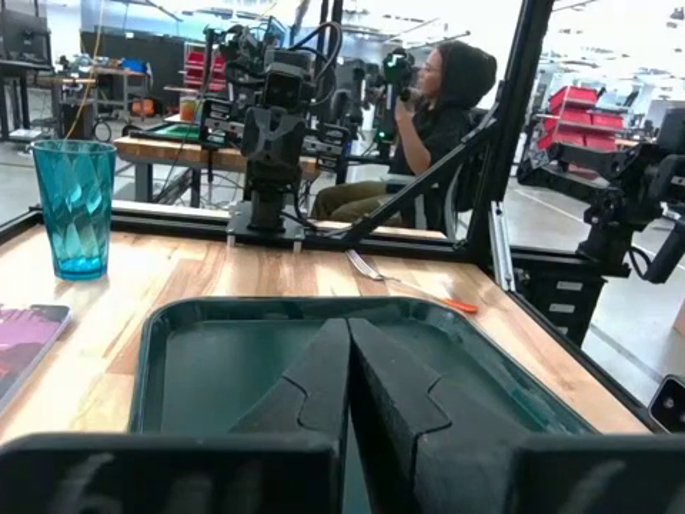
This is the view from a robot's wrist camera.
1. Not the pixel distance, the real one: how far is the surface at <223, 114> from the surface at <177, 263> in mm?
Close to 215 millimeters.
2. Say how far the surface at <306, 63> is from the surface at <204, 426>. Measure in mm.
They're about 519 millimeters apart.
3. In this picture, how far from the camera is the surface at <223, 114> in mm?
I'd estimate 613 millimeters.
4. Find the distance between the surface at <177, 263> and the camera. Measure in mm.
The depth is 640 millimeters.
5. At what distance from the camera does the surface at <306, 63> appear in mm?
Somewhere near 664 millimeters.
6. Is the surface at <93, 230> at less than 800 millimeters from the camera? (yes/no)
yes
7. In this picture, how far from the camera is the surface at <92, 60> in mm?
Around 4451 millimeters.
